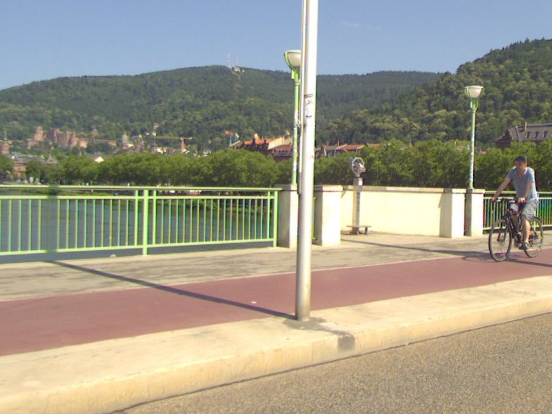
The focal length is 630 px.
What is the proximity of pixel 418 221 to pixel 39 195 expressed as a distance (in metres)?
8.44

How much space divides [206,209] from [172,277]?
8.94ft

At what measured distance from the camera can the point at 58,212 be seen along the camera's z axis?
9151 millimetres

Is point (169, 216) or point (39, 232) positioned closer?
point (39, 232)

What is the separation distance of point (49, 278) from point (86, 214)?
182 centimetres

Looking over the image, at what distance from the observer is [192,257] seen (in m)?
9.90

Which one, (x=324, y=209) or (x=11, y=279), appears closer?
(x=11, y=279)

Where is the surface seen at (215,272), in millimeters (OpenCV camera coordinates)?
(-795, 843, 8567)

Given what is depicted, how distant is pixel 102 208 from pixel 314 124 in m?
4.80

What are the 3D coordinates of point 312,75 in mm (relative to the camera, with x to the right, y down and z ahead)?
(355, -1213, 5968)

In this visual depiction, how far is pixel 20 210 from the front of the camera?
903 cm

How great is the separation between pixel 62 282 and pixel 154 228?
2720 mm

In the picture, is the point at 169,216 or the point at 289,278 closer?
the point at 289,278

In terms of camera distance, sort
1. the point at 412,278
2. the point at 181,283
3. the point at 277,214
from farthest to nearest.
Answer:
the point at 277,214
the point at 412,278
the point at 181,283

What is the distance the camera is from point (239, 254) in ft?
33.7

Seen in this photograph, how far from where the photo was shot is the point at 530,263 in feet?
32.8

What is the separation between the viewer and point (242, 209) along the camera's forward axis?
36.1ft

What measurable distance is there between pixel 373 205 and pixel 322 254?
4.37m

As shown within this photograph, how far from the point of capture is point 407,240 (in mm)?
12922

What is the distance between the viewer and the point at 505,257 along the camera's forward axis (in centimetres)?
1048

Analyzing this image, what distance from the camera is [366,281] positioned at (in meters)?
7.96

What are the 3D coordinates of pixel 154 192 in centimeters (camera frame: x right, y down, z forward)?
(-190, -23, 1016)

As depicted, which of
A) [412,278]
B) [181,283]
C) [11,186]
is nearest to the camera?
[181,283]
